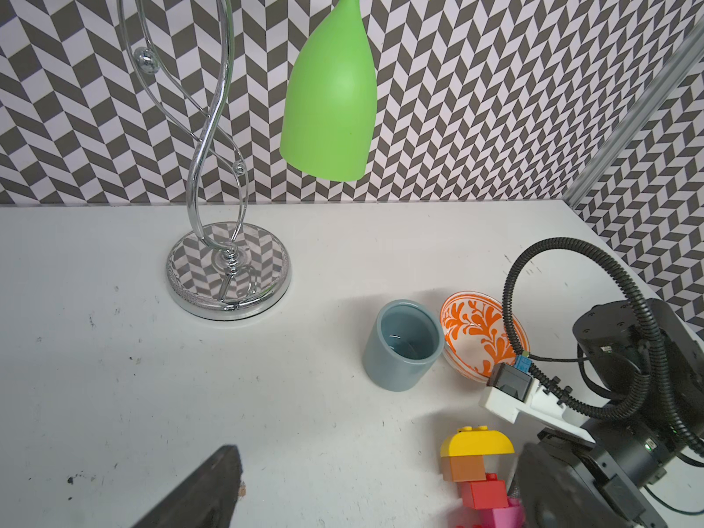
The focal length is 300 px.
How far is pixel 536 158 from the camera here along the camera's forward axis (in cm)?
65.5

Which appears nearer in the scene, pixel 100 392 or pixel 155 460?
pixel 155 460

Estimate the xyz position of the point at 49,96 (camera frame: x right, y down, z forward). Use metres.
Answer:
(-0.333, -0.172, 0.354)

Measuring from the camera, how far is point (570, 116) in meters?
0.609

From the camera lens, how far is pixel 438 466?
0.955ft

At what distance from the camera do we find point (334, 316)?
1.257 ft

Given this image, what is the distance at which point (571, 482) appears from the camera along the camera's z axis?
0.082m

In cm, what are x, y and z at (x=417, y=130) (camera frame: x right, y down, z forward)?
(11.6, -21.4, 52.1)

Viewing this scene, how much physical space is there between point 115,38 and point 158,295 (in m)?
0.261

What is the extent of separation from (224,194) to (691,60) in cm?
89.2

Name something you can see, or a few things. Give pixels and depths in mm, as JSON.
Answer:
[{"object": "rounded yellow brick", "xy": [476, 443], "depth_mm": 279}, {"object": "orange-brown brick", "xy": [463, 468], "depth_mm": 268}]

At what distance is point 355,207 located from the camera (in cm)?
54.5

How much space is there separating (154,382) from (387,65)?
1.546ft

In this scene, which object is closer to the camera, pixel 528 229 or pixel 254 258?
pixel 254 258

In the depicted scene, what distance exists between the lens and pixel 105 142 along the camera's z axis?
0.396 meters

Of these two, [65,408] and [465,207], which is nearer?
[65,408]

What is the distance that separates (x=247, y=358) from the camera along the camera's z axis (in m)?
0.327

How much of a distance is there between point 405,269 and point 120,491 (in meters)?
0.393
